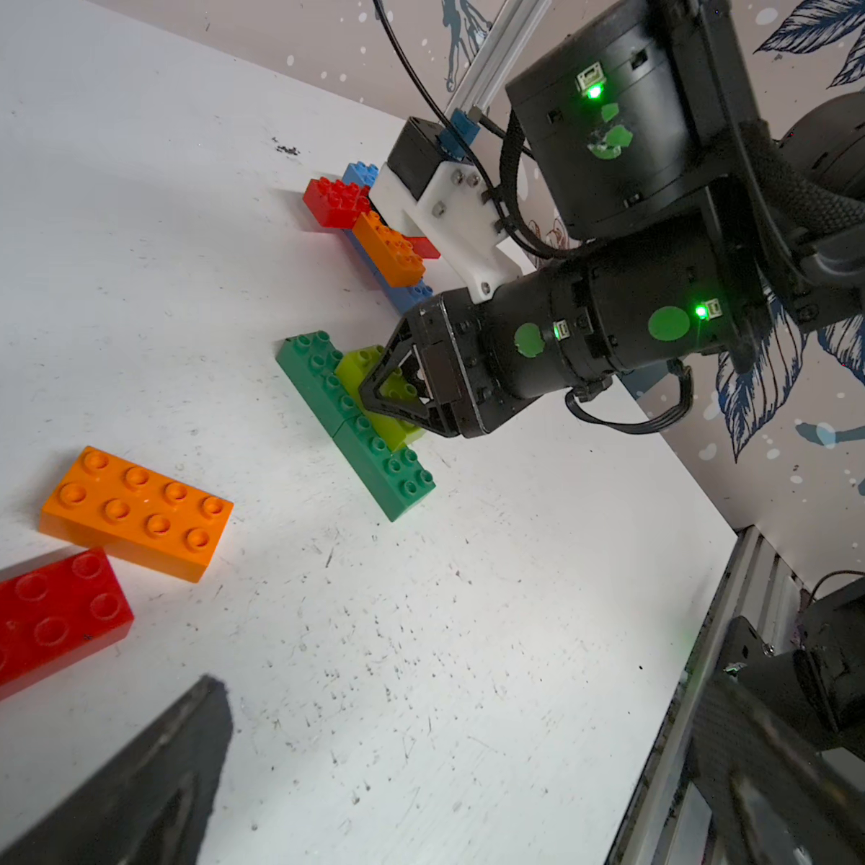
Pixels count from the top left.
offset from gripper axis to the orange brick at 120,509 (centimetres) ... left by 14 / down by 3
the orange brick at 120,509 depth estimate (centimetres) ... 20
